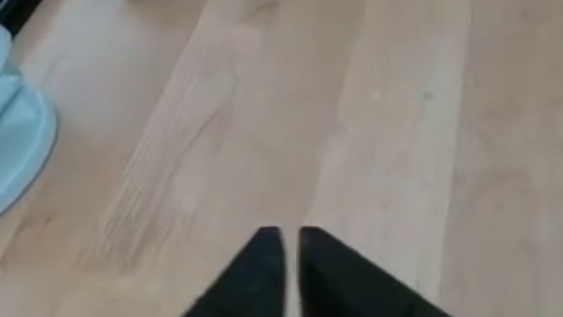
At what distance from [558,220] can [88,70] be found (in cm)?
24.5

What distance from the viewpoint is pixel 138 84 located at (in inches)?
11.22

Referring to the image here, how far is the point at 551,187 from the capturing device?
175mm

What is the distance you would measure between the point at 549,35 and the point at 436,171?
69 mm

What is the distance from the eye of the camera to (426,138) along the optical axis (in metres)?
0.202

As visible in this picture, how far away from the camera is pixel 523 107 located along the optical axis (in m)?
0.196

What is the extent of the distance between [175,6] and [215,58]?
6.6 centimetres

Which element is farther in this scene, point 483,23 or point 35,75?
point 35,75

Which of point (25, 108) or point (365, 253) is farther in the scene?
point (25, 108)

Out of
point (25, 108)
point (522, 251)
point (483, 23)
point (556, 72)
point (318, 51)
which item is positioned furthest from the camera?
point (25, 108)

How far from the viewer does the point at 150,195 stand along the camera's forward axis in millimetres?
232

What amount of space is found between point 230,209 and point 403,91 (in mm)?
79

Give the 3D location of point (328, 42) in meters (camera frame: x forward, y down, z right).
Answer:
(0.251, -0.051, 0.020)

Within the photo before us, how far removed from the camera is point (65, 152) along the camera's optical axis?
27.1 centimetres

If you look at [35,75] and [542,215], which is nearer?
[542,215]

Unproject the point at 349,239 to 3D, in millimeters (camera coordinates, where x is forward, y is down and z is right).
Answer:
(187, 26, 22)

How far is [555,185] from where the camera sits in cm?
17.5

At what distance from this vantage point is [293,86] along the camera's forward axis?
0.796ft

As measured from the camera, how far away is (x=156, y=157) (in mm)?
245

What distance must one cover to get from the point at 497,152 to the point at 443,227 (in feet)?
0.105

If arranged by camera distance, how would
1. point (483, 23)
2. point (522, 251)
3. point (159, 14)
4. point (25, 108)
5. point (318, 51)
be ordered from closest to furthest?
point (522, 251)
point (483, 23)
point (318, 51)
point (25, 108)
point (159, 14)

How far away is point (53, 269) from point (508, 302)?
0.552ft

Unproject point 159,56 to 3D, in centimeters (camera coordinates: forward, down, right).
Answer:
(29.3, -5.4, -6.5)
